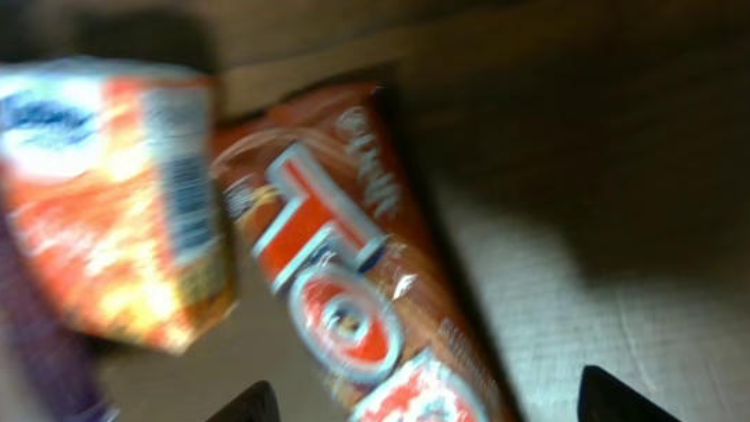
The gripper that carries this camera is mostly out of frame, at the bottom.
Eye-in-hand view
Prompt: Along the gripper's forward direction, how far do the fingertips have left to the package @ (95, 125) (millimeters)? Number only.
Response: 40

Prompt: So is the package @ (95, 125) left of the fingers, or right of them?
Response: left

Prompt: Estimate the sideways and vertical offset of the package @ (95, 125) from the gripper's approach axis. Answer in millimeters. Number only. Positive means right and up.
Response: [-78, 53]

